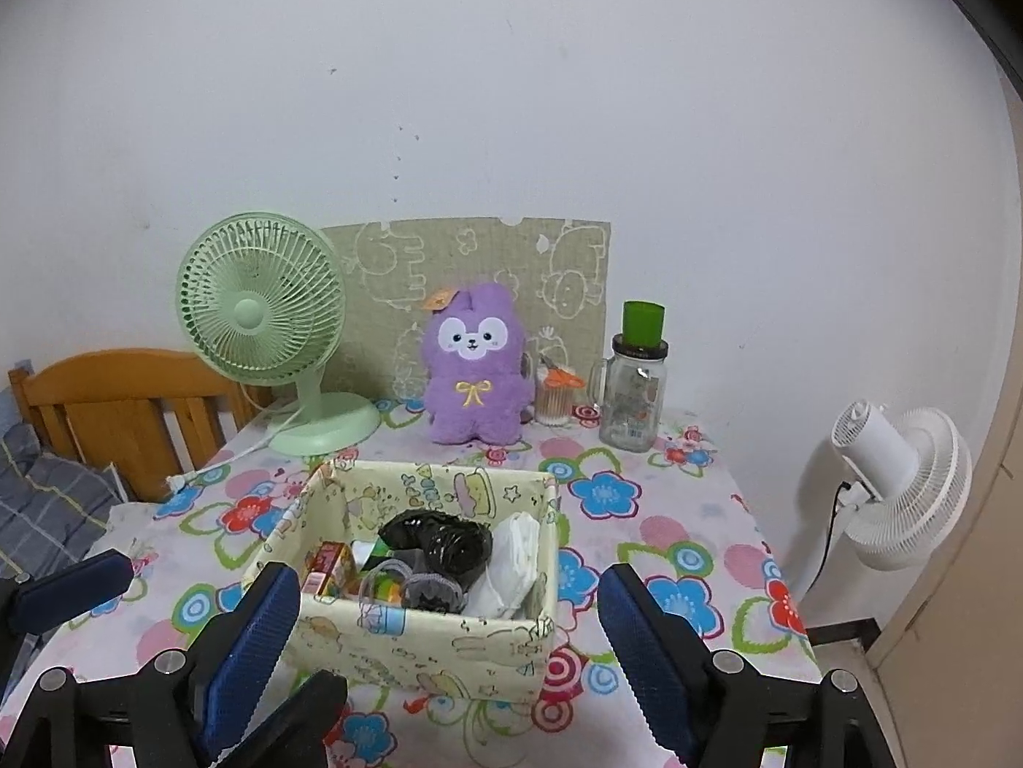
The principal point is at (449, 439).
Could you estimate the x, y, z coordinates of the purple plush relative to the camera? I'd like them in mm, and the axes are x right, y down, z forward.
(32, -136, 565)

